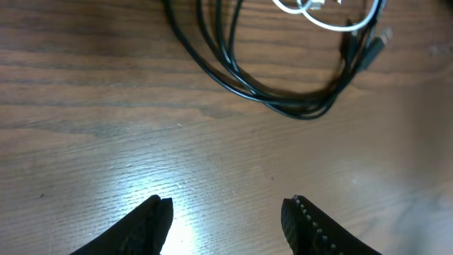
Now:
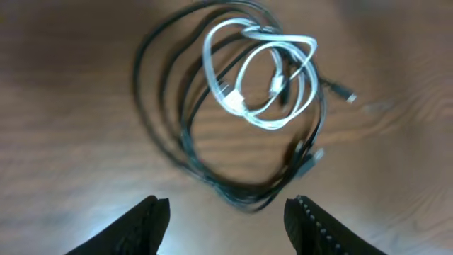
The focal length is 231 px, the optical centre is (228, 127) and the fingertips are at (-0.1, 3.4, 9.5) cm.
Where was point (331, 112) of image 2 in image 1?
[392, 49]
